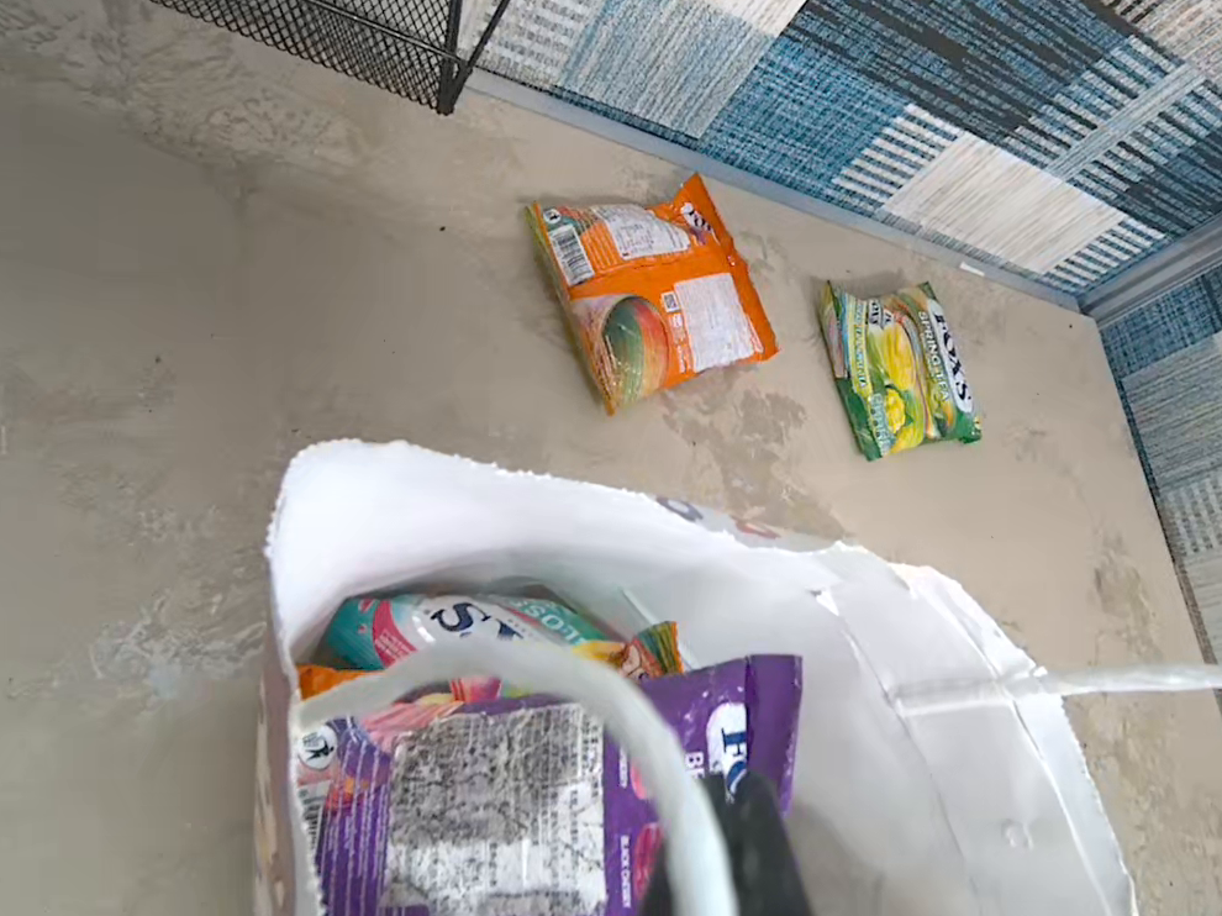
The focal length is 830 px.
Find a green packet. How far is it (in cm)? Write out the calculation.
Position in the image: (897, 370)
Opposite edges: (876, 297), (919, 443)
Apparent size = √((919 - 876)² + (443 - 297)²) = 152 px
True size ≈ 11.5 cm
Depth = focal length · true size / apparent size = 830 · 11.5 / 152 = 62.8 cm
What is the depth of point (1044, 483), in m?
0.77
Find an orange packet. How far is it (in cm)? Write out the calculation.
Position in the image: (651, 273)
Opposite edges: (622, 204), (689, 378)
Apparent size = √((689 - 622)² + (378 - 204)²) = 186 px
True size ≈ 11.6 cm
Depth = focal length · true size / apparent size = 830 · 11.6 / 186 = 51.8 cm
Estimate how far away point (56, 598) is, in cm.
33.4
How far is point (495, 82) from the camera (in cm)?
60.0
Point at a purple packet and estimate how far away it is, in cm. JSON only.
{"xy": [486, 833], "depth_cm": 22.0}
